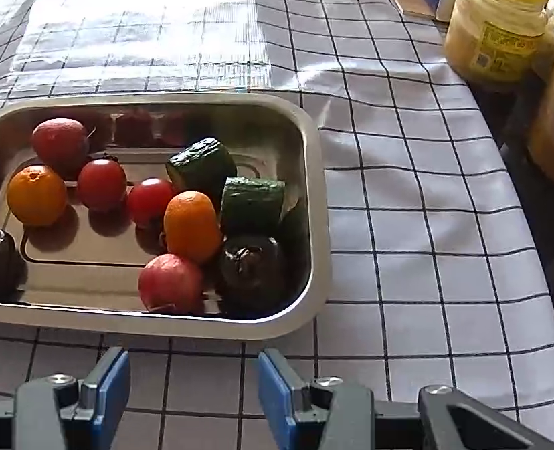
Question: By how much does the camera's distance to pixel 433,134 exceed its distance to the fruits near 116,213 in inches? Digits only.
Answer: 2.5

Question: How much distance separates the camera from pixel 152,384 in inches? Digits only.
Answer: 10.2

Question: In this image, which is closer: the steel tray near 310,173 or pixel 75,408?
Answer: pixel 75,408

Question: Which one is more distant from the lens: pixel 83,362 or pixel 356,142?
Answer: pixel 356,142

Question: Is pixel 206,39 less than 7 inches away from where the picture was taken?
Answer: Nope

